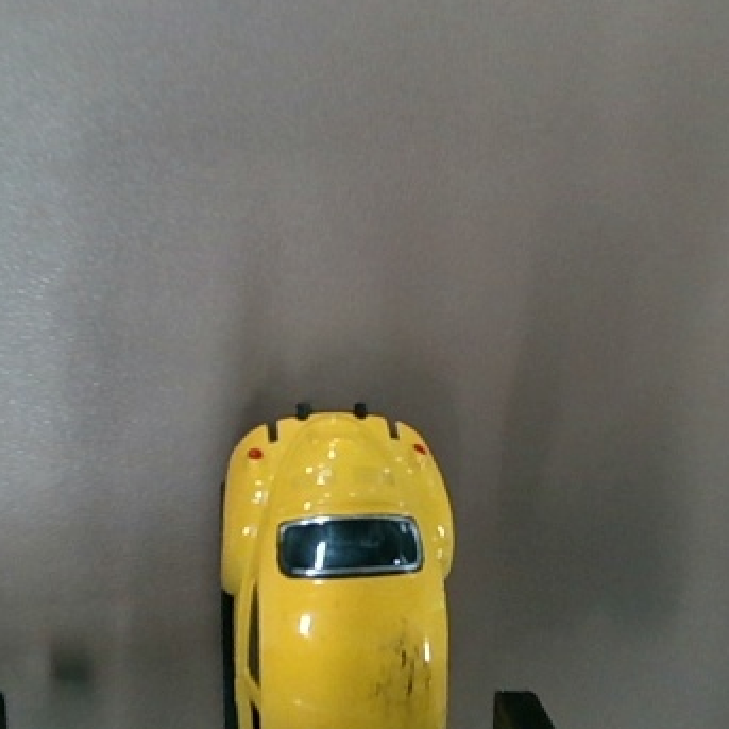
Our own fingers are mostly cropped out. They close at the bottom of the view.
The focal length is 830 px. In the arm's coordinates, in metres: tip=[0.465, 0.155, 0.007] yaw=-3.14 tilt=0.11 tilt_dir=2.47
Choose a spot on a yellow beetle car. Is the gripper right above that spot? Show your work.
Yellow beetle car: pixel (336, 519)
Going straight down, the gripper lands at: (252, 707)
Gap right in the image ~ 0.016 m
Gap up in the image ~ 0.042 m
Image right, in the arm's axes = (cos(yaw), sin(yaw)) = (cos(-3.14), sin(-3.14)) = (-1.000, -0.002)
Image up, in the arm's axes = (-sin(yaw), cos(yaw)) = (0.002, -1.000)
Move = gap right * image right + gap up * image up = 0.016 * (-1.000, -0.002) + 0.042 * (0.002, -1.000) = (-0.016, -0.042) m
Goal = tip + move = (0.465, 0.155) + (-0.016, -0.042) = (0.449, 0.113) m
Distance to move = sqrt((-0.016)**2 + (-0.042)**2) = 0.045 m
Lined up (within 0.02 m)? 0.045 >= 0.02, so no
